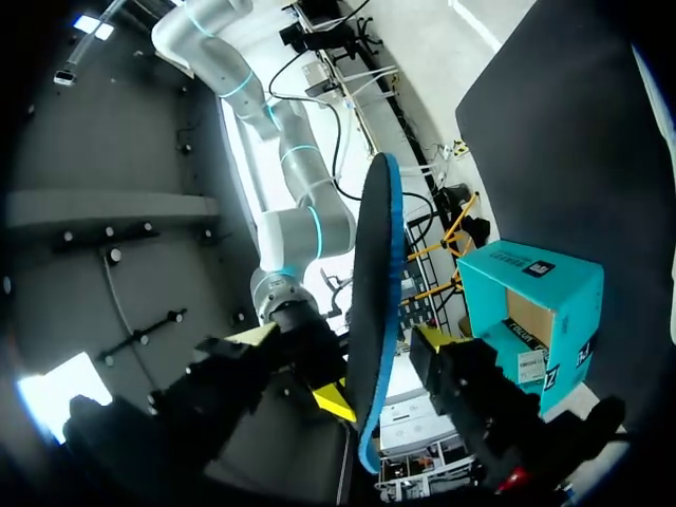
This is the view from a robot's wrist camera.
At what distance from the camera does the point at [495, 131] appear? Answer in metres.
0.366 metres

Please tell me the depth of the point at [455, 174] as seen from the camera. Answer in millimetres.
2141 millimetres

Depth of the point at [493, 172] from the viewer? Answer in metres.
0.454 metres

